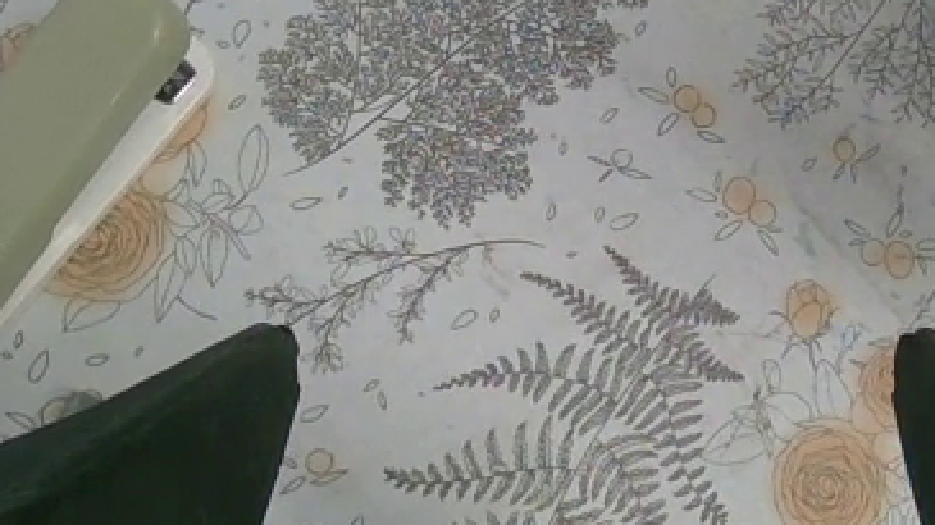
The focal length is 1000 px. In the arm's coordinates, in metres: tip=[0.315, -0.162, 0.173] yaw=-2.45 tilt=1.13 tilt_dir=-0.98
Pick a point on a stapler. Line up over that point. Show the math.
Stapler: pixel (108, 78)
Where the gripper would land: (478, 409)
Error right in the image ≈ -0.100 m
Error up in the image ≈ 0.077 m
Image right, in the arm's axes = (cos(yaw), sin(yaw)) = (cos(-2.45), sin(-2.45)) = (-0.770, -0.638)
Image up, in the arm's axes = (-sin(yaw), cos(yaw)) = (0.638, -0.770)
Move = error right × image right + error up × image up = -0.100 × (-0.770, -0.638) + 0.077 × (0.638, -0.770) = (0.126, 0.005) m
Goal = tip + move = (0.315, -0.162) + (0.126, 0.005) = (0.441, -0.157) m
Length of the move = √(0.126² + 0.005²) = 0.126 m
Lined up to begin with (within 0.02 m)? 0.126 ≥ 0.02, so no
